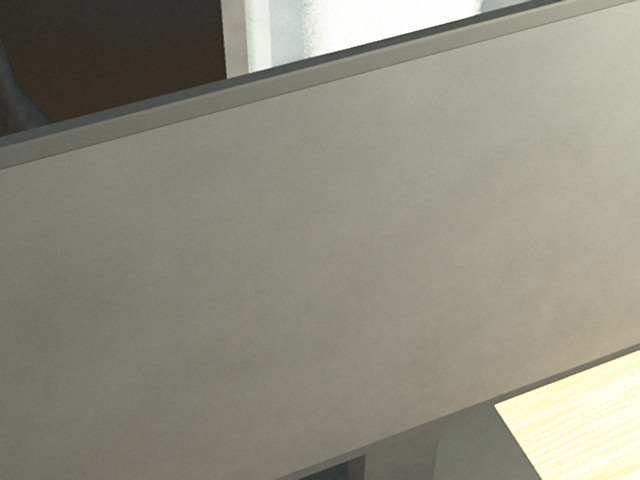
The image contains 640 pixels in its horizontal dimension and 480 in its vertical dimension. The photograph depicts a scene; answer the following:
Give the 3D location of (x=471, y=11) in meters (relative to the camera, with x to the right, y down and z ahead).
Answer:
(0.135, -0.204, 0.934)

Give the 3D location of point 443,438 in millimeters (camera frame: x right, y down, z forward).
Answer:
(93, 150, 790)

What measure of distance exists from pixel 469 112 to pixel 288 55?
520mm

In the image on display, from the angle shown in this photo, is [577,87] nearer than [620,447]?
Yes

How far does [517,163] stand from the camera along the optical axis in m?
0.517

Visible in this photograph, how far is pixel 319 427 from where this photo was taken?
61.2 cm

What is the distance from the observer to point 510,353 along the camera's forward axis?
2.109 feet

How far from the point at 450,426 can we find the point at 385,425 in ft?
0.555

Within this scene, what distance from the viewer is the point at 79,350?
48.1 cm

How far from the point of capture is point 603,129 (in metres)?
0.527

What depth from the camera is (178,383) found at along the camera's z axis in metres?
0.528

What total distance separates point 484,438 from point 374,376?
0.738 ft

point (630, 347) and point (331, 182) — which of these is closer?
point (331, 182)

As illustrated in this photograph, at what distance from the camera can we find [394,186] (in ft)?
1.612

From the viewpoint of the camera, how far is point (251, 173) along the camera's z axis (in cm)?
44.8

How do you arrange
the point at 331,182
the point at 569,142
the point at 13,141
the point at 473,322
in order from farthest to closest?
the point at 473,322
the point at 569,142
the point at 331,182
the point at 13,141

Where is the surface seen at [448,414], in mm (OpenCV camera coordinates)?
(82, 111, 665)

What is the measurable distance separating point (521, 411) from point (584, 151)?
338 mm

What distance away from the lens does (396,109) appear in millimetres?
457

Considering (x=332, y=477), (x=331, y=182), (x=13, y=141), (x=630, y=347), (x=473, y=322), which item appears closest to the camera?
(x=13, y=141)

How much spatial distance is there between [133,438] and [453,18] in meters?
0.543

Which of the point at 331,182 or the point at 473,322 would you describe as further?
the point at 473,322

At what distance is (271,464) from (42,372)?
0.604 feet
